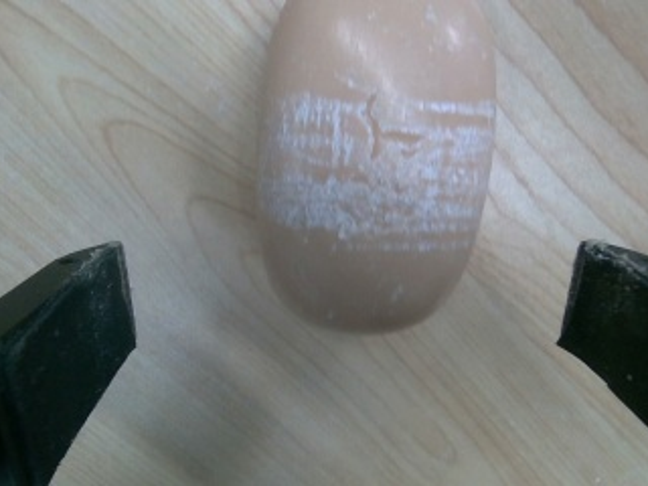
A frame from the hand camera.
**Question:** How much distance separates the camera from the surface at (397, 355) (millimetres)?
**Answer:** 141 millimetres.

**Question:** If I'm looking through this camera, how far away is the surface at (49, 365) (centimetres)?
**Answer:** 6.2 centimetres.

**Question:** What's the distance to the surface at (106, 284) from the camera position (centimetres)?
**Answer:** 7.7 centimetres.

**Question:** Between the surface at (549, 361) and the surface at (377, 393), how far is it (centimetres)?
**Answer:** 5.8 centimetres.

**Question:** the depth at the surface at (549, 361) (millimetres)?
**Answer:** 144 millimetres.

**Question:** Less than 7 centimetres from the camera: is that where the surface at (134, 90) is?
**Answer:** Nope.

